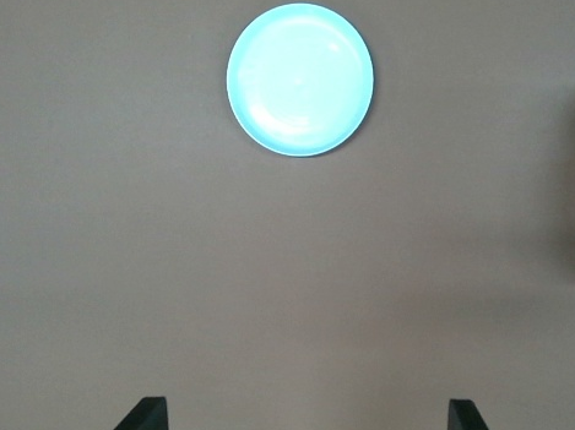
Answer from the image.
the light blue plate at (299, 69) width: 18.5 cm
